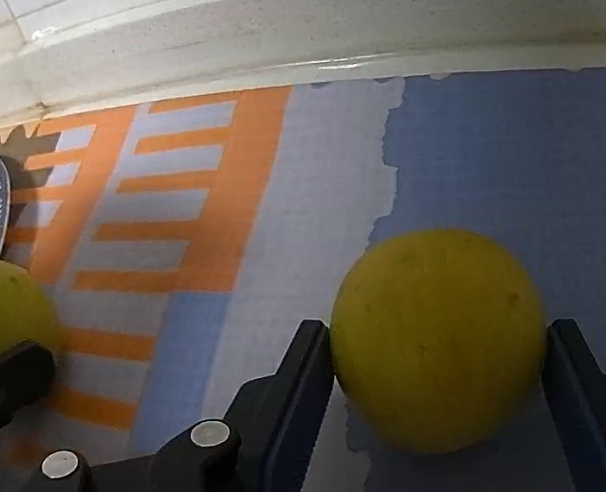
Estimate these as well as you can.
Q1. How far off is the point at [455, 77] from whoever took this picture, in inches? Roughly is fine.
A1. It's 8 in away.

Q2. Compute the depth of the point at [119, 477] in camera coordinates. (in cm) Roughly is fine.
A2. I'd say 8 cm.

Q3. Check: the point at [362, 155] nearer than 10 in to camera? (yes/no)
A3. Yes.

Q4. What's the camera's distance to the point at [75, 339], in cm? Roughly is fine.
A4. About 18 cm from the camera.

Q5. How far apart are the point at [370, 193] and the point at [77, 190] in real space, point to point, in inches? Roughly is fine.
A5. Approximately 6 in.

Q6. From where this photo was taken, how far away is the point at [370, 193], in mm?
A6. 183 mm.

